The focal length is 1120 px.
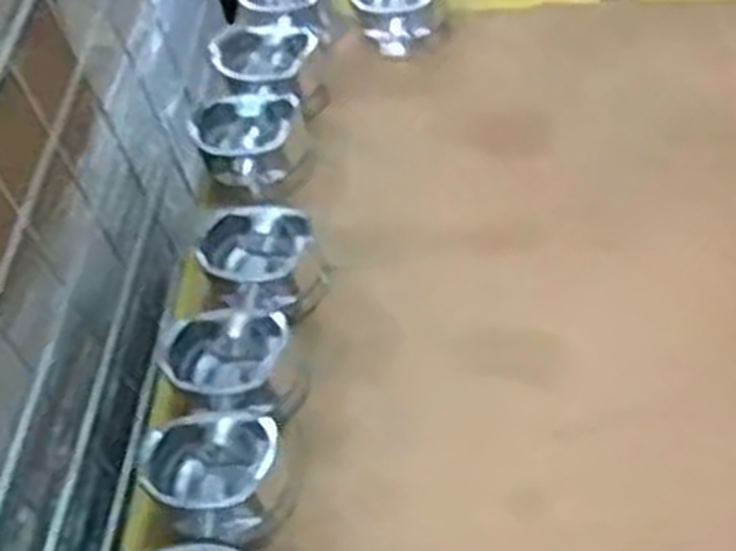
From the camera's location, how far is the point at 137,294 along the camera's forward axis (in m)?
0.766

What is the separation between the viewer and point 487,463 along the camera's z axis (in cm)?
68.1

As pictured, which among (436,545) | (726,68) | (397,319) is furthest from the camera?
(726,68)

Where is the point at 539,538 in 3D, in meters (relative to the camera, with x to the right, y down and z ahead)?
(0.097, 0.152, 0.636)

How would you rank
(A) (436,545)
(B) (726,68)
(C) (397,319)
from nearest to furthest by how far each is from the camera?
1. (A) (436,545)
2. (C) (397,319)
3. (B) (726,68)

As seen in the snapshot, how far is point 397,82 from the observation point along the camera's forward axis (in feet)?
2.972

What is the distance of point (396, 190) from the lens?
32.87 inches

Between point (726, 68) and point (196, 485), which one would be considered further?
point (726, 68)

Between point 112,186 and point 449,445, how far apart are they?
0.264 meters

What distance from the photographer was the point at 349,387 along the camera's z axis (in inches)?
28.67

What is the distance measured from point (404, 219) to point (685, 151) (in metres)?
0.214

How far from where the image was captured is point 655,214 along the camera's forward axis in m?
0.787

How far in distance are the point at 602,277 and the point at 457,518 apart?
0.204 metres

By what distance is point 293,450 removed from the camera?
2.303ft

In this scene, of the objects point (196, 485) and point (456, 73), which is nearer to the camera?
point (196, 485)

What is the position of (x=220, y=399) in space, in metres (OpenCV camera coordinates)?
(-0.086, 0.075, 0.706)

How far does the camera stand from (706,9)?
0.900 m

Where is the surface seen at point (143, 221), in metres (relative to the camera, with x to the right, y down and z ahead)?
(-0.141, -0.034, 0.780)

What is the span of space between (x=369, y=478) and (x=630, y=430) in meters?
0.161

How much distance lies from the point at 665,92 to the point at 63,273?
1.491 feet

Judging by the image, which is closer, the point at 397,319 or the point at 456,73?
the point at 397,319

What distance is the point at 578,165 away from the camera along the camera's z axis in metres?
0.823

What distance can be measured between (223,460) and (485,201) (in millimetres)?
268
